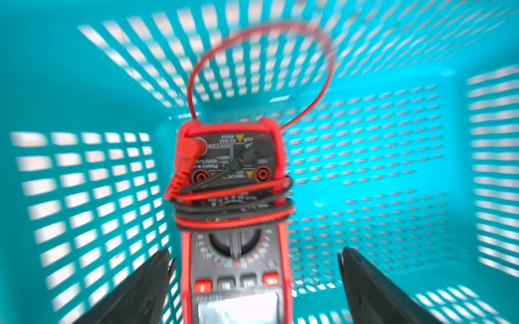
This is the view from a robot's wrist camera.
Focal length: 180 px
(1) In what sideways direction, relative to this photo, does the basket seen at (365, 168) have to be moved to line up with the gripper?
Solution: Left.
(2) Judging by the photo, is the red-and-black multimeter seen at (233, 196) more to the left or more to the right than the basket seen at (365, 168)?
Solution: Left.
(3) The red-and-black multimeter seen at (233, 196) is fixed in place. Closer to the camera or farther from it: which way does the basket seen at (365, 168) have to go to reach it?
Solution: Closer.
